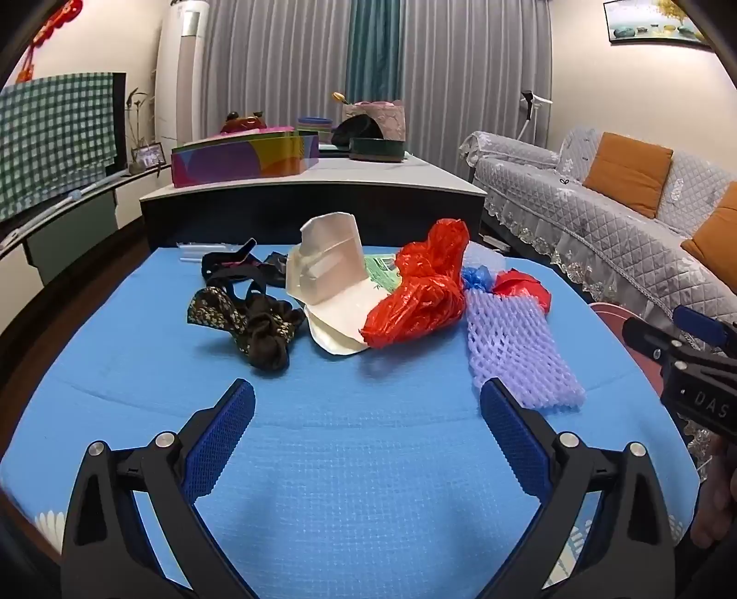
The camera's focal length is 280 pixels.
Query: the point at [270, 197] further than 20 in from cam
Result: no
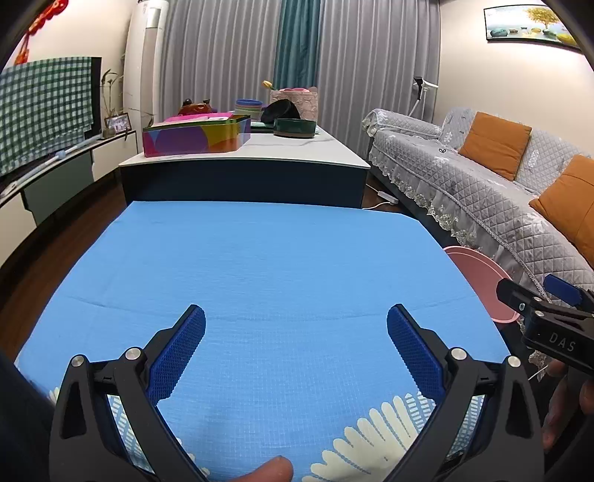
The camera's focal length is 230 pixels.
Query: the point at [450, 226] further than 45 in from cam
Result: no
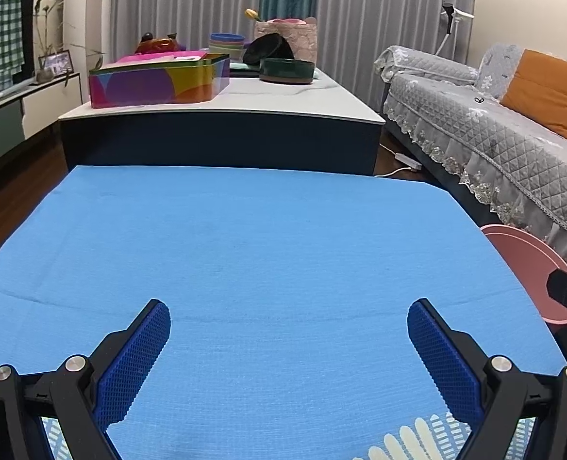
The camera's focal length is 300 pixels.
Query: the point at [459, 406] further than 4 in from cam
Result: no
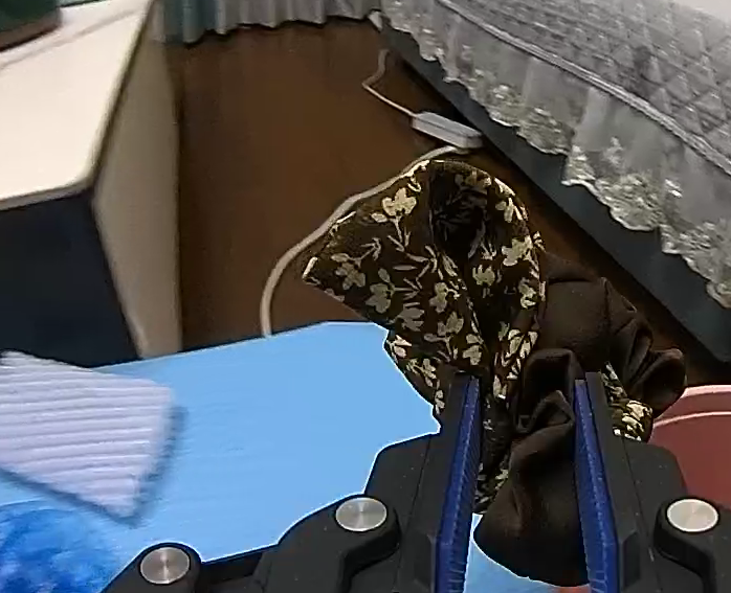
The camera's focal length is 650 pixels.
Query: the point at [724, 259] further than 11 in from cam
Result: yes
